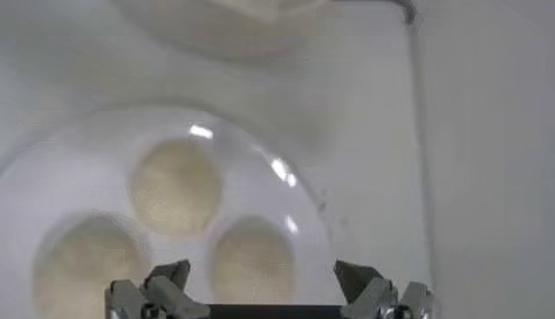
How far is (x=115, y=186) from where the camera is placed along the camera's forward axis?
0.31 metres

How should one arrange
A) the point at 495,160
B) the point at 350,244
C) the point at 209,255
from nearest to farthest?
the point at 209,255 < the point at 350,244 < the point at 495,160

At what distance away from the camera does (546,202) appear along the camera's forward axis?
0.40 meters

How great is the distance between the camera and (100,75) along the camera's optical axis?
1.092 feet

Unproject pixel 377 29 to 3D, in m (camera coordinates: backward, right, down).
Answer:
(-0.458, 0.113, -0.149)

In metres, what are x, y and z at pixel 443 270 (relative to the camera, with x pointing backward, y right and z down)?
(-0.418, 0.175, 0.119)

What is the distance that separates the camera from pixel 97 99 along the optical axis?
32.7cm

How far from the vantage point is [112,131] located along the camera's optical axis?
0.31 metres

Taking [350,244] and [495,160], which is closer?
[350,244]

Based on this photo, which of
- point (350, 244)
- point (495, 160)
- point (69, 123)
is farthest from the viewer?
point (495, 160)

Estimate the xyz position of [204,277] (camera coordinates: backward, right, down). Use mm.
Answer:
(-324, -64, 102)

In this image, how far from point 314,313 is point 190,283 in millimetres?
187

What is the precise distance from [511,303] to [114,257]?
415 millimetres

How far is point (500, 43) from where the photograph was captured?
47.0 centimetres

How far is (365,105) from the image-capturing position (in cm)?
42.8

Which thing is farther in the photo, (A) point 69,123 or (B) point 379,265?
(B) point 379,265

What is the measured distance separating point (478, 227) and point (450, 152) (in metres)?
0.09

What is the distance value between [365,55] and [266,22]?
4.69 inches

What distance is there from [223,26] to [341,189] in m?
0.20

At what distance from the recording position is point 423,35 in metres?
0.48

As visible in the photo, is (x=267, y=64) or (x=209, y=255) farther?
(x=267, y=64)

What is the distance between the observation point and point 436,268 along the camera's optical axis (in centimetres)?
41.5

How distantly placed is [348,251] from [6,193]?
0.980 feet
